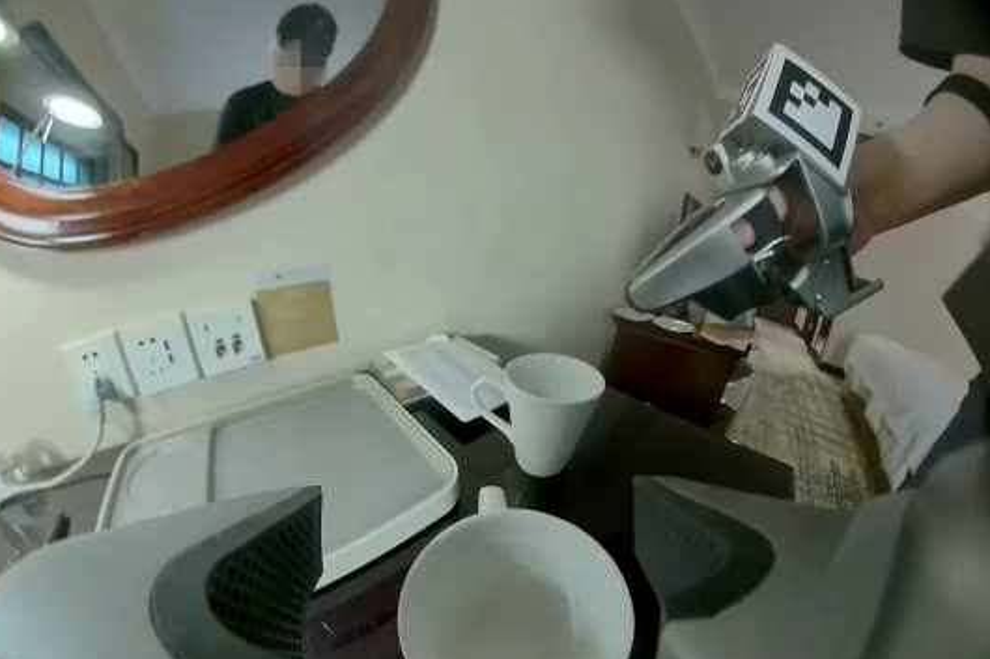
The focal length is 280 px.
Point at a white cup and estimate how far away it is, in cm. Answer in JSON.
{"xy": [550, 391], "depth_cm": 26.2}
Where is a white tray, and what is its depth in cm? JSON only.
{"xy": [342, 437], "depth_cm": 26.9}
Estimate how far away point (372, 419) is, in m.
0.302
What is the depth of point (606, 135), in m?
0.695
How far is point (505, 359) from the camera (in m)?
0.469
